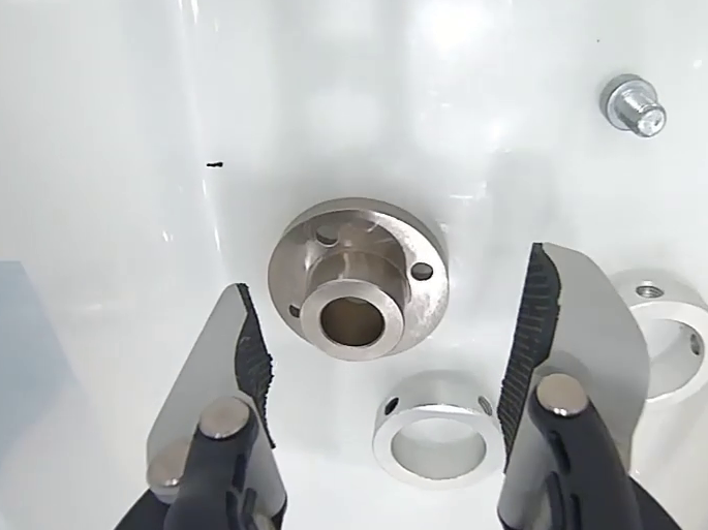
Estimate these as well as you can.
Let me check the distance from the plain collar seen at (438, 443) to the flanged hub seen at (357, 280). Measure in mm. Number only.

104

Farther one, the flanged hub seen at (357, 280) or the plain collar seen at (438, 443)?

plain collar

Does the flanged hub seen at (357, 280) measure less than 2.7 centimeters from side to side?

No

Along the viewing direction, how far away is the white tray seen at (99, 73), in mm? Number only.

128

